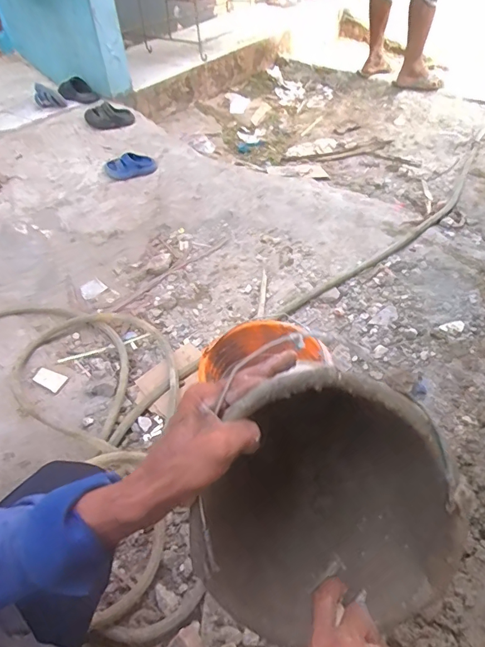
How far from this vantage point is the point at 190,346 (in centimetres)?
113.1

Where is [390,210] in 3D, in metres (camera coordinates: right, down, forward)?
(0.478, -0.365, 1.414)

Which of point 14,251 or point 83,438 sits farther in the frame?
point 14,251

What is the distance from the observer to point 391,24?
2091mm

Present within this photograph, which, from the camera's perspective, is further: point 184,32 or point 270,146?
point 184,32

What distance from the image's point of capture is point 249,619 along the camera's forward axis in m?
0.441

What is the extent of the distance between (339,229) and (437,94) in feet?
4.118

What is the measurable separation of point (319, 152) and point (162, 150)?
0.675 m

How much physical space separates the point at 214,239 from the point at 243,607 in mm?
1104

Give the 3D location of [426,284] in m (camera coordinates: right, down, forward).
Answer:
(0.498, -0.106, 1.187)

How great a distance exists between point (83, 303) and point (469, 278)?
107.5 centimetres

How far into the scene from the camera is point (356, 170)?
1.749 meters

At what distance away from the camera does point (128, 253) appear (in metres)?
1.400

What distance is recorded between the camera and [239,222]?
56.45 inches

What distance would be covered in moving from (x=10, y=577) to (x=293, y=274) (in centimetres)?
103.9

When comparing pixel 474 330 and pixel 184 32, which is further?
pixel 184 32

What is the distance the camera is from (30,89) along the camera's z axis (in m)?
1.855

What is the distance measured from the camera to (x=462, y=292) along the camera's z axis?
116.0cm

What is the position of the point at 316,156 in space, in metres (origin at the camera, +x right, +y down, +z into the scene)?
(0.306, -0.697, 1.824)

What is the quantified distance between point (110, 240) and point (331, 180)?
856 millimetres

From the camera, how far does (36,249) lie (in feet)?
4.237

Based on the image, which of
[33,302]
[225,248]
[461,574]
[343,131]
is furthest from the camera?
[343,131]

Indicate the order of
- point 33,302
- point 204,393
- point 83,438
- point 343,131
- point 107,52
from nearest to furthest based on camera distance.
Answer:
point 204,393, point 83,438, point 33,302, point 107,52, point 343,131
